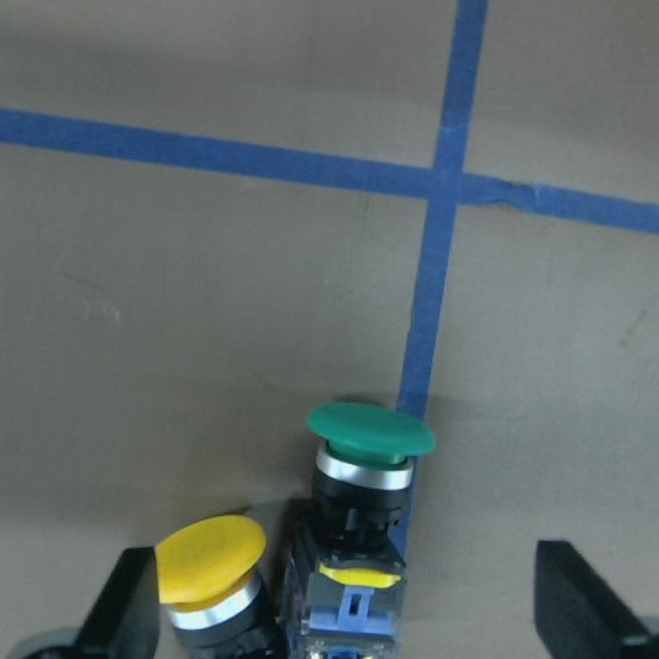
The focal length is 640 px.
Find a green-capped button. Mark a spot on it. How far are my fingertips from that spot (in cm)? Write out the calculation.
Where the fingertips would meet: at (341, 560), depth ~ 16.0 cm
Green-capped button: at (368, 435), depth ~ 17.9 cm
Ahead = object depth - fingertip depth = 17.9 - 16.0 = 1.9 cm
Right of the fingertips ~ 0.9 cm
Down from the fingertips ~ -2.8 cm
Straight-line distance = sqrt(ahead**2 + right**2 + down**2) = sqrt(1.9**2 + 0.9**2 + (-2.8)**2) = 3.5 cm
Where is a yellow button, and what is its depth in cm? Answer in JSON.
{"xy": [210, 555], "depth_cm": 18.2}
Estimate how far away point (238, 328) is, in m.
0.204
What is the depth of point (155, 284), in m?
0.199
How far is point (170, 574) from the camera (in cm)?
17.9
